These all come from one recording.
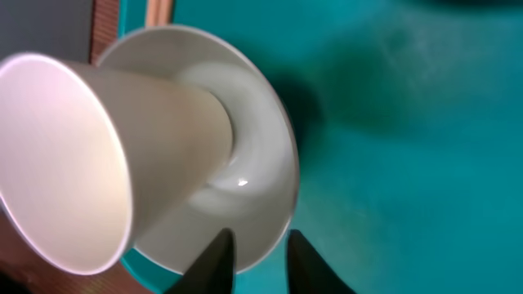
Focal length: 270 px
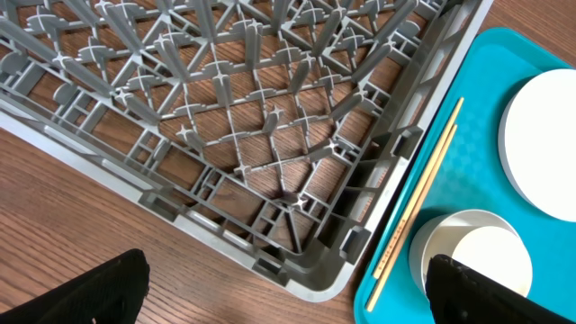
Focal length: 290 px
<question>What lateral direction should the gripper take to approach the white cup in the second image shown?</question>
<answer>right</answer>
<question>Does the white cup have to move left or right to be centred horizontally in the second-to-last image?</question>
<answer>right</answer>
